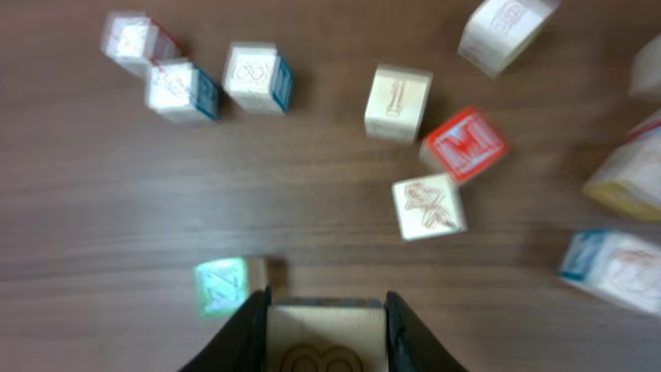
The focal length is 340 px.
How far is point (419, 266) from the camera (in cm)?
19.9
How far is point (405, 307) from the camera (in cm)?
8.1
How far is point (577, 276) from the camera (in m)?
0.168
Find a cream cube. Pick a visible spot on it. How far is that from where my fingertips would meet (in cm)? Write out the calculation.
Where the fingertips would meet: at (326, 308), depth ≈ 9.5 cm
Cream cube: at (400, 86), depth ≈ 18.8 cm
Ahead = object depth - fingertip depth = 18.8 - 9.5 = 9.3 cm
Right of the fingertips ≈ 4.1 cm
Down from the fingertips ≈ -9.0 cm
Total distance = √(ahead² + right² + down²) = √(9.3² + 4.1² + (-9.0)²) = 13.6 cm
